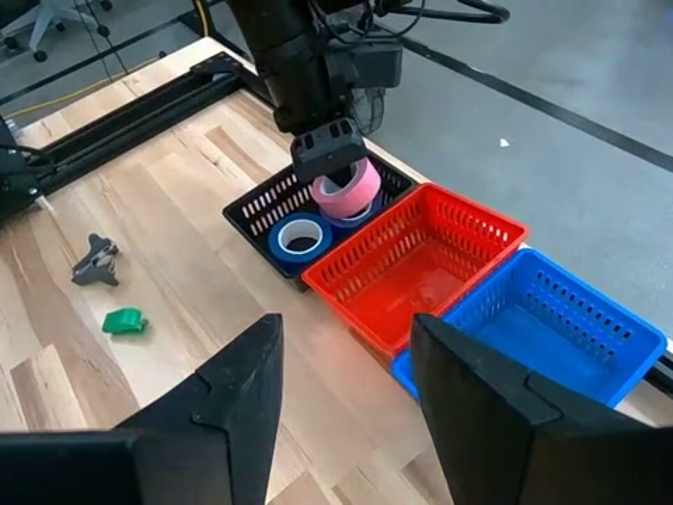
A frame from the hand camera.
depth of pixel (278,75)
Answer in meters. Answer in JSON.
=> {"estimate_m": 0.353}
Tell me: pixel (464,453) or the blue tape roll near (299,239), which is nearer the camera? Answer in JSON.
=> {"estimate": "pixel (464,453)"}
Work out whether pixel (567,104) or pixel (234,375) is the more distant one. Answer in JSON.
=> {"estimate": "pixel (567,104)"}
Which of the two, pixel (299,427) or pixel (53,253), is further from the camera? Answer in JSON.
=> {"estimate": "pixel (53,253)"}
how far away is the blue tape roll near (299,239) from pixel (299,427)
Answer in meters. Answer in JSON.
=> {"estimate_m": 0.181}
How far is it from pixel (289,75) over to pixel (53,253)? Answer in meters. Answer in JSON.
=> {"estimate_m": 0.351}
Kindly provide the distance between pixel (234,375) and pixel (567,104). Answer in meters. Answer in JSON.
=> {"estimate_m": 2.129}
